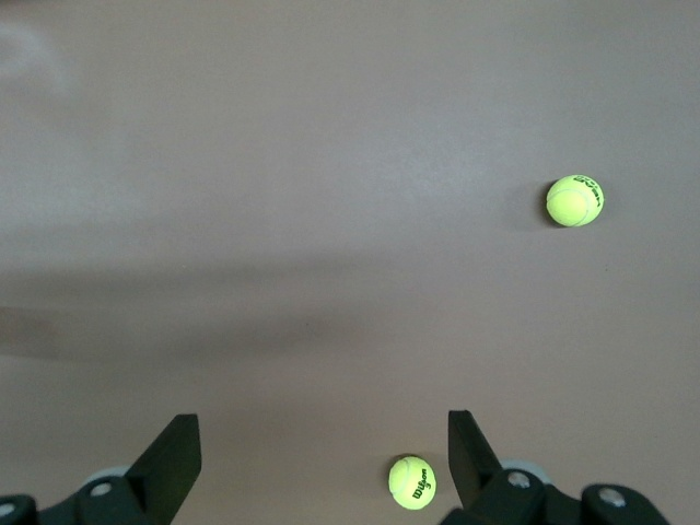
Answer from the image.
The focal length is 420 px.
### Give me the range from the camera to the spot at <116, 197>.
604 mm or so.

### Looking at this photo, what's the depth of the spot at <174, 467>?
I'd say 128 mm.

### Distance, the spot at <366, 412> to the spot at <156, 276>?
That's roughly 369 mm.

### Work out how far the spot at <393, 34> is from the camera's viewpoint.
It's about 563 mm away.

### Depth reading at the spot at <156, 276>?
The depth is 617 mm.

